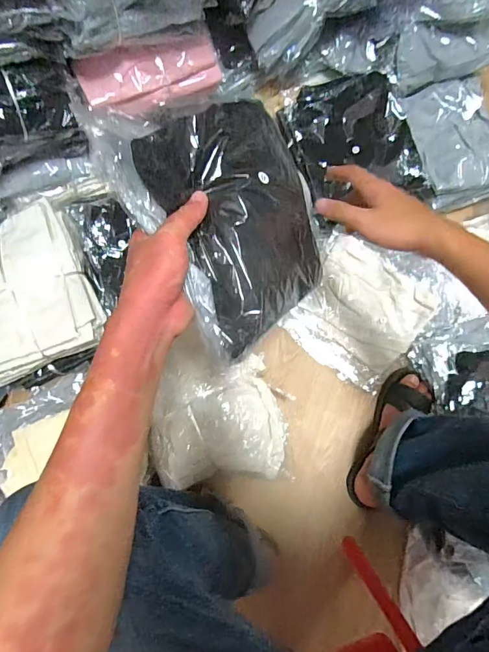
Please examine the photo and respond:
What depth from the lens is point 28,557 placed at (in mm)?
265

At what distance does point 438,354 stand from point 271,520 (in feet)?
1.389

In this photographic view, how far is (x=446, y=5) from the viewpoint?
0.699 metres

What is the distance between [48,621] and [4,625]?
2.4 centimetres

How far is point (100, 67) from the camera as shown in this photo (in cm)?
64.2

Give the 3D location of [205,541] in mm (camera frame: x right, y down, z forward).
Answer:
(-46, 252, 478)

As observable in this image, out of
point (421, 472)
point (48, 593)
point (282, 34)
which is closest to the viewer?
point (48, 593)

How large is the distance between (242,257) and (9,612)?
1.017ft

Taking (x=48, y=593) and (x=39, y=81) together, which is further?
(x=39, y=81)

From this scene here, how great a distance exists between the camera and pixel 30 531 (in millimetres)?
272

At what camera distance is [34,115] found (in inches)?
24.66

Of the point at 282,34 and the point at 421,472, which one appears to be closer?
the point at 421,472

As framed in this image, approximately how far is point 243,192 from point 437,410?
519 millimetres

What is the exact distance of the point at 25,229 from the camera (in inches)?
27.97

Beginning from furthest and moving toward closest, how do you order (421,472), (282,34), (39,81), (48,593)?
(282,34) > (39,81) > (421,472) > (48,593)

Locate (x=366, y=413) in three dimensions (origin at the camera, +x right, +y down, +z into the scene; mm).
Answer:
(230, 166, 773)

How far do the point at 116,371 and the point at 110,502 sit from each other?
9.4cm

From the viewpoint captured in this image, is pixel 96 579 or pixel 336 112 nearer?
pixel 96 579

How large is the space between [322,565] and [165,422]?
0.383 meters

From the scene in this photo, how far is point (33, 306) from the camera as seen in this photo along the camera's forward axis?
68.5 cm

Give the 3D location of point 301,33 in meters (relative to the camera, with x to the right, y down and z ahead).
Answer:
(0.101, -0.521, 0.728)

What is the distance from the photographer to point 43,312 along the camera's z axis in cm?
69.6

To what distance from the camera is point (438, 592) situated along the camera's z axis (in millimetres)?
659
